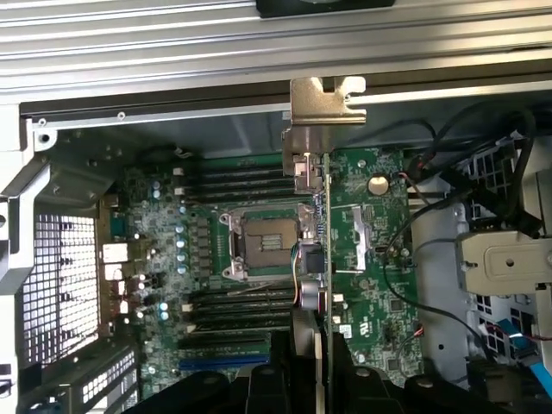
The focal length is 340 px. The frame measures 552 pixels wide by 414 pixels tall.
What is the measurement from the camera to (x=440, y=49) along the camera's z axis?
14.83 inches

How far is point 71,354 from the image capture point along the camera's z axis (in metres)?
0.271

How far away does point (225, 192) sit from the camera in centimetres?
35.2

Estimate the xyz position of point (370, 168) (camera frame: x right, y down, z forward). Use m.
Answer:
(0.098, -0.044, 0.351)

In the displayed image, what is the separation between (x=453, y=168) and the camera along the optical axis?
1.151 feet

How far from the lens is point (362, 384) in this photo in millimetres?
87

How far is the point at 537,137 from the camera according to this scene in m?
0.264

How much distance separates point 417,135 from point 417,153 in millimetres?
47

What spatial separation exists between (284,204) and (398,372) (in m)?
0.203

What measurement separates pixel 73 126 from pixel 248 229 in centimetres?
18.5

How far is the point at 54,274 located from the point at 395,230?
1.004ft

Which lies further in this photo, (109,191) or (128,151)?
(109,191)

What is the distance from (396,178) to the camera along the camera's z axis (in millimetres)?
349

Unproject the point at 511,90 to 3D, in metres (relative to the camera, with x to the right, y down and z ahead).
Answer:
(0.140, -0.071, 0.200)

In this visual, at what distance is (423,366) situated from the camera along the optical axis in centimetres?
34.8

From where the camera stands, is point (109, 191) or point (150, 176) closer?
point (109, 191)

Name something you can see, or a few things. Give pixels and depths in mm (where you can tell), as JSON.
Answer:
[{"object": "socket", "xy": [262, 247], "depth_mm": 347}, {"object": "gpu", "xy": [323, 241]}, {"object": "motherboard", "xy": [370, 259]}]
